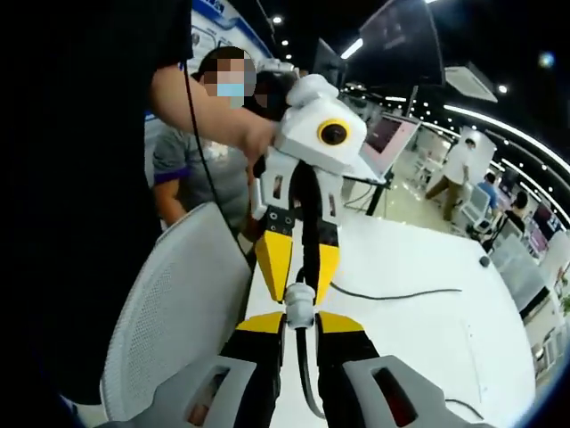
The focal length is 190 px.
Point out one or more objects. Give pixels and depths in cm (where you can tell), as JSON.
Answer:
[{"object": "white mesh chair", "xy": [179, 304]}, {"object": "gland", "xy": [300, 306], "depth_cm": 11.2}]

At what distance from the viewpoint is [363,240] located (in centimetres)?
54.1

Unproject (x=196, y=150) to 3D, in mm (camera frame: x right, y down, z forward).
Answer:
(-333, -245, 550)

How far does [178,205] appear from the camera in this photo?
59.4 cm

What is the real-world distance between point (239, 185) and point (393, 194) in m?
2.957

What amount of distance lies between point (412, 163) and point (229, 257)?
17.472 feet

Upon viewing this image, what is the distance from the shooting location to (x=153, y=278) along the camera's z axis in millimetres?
186

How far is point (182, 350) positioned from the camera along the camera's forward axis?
0.189m

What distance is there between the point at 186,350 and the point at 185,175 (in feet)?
1.861

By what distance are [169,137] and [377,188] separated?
82.3cm

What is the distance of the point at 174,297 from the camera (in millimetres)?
211

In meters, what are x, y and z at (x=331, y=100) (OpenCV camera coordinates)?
(0.029, -0.091, 0.118)

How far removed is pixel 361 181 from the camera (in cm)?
56.7

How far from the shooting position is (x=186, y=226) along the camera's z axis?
251 millimetres

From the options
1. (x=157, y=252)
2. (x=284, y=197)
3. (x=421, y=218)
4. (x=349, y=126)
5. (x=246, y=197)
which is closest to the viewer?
(x=349, y=126)

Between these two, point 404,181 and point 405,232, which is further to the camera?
point 404,181

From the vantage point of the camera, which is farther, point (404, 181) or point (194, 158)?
point (404, 181)

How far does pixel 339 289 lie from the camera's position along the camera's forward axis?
1.271 ft
